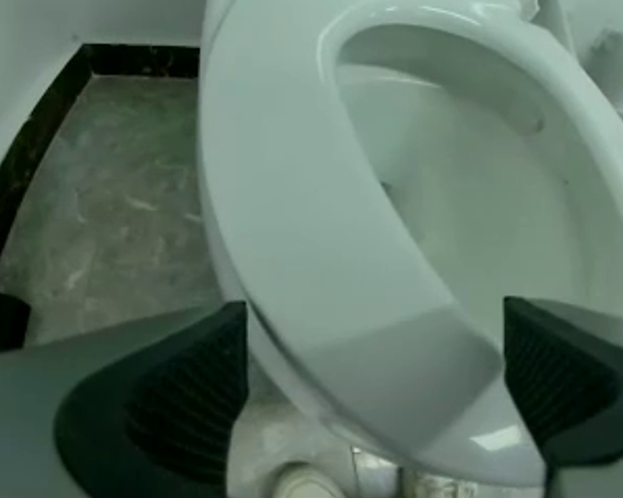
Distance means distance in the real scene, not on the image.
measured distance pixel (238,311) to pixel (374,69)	31 cm.
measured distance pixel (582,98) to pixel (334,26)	24 cm.
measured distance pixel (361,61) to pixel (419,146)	14 cm.
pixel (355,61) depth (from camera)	29 cm.
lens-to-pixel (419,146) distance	37 cm.
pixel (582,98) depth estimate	20 cm.
